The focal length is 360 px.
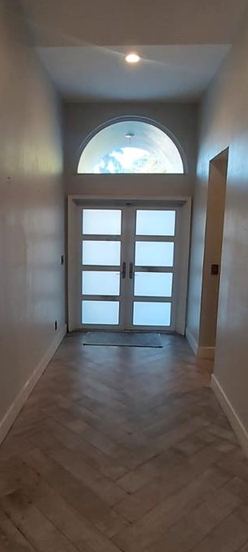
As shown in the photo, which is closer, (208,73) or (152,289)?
(208,73)

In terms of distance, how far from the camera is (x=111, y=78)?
394cm

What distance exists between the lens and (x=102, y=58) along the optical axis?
3.46 metres

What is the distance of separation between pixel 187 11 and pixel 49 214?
6.97 feet

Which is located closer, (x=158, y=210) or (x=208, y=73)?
(x=208, y=73)

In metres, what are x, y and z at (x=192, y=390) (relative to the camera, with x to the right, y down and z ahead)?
(0.61, 1.05, 3.28)

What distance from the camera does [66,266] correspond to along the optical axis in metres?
4.95

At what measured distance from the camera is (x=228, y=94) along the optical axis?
322 cm

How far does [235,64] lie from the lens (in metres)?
3.02

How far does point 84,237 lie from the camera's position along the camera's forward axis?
502cm

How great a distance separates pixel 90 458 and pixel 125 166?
370cm

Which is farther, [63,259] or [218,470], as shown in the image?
[63,259]

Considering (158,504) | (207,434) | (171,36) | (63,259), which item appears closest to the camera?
(158,504)

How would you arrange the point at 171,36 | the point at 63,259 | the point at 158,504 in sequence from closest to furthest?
1. the point at 158,504
2. the point at 171,36
3. the point at 63,259

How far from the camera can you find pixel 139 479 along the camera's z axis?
2081 millimetres

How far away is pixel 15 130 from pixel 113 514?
2542 millimetres

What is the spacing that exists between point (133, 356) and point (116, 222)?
1.88 meters

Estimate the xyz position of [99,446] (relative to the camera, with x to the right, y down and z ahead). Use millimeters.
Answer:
(-167, 1144, 2384)

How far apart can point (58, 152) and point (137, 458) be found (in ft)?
11.1

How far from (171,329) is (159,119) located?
2.81 meters

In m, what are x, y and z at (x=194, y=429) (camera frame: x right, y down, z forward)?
(0.51, 1.13, 2.64)

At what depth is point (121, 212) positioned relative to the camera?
4.95m

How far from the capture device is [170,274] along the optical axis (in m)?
5.09
